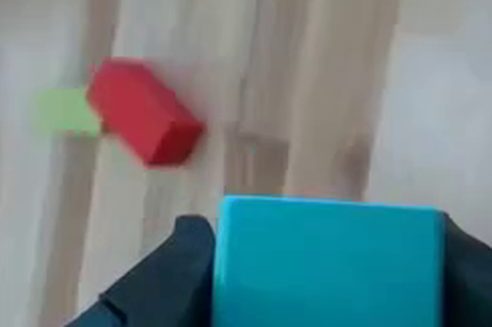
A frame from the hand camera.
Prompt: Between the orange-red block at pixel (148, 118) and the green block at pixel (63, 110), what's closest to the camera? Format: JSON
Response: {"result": "orange-red block"}

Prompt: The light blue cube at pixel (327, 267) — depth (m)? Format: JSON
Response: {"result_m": 0.084}

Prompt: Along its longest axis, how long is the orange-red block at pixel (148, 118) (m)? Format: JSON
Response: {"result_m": 0.071}

